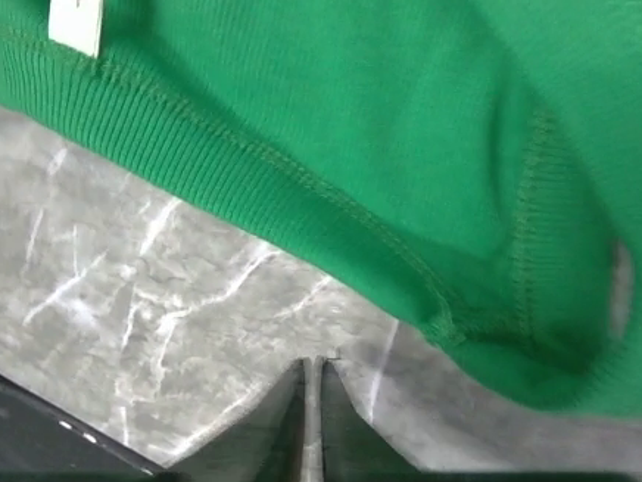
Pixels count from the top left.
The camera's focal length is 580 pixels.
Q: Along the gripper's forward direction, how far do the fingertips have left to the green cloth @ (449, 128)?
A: Around 3.1 centimetres forward.
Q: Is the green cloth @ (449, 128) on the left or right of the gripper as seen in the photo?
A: Should be right.
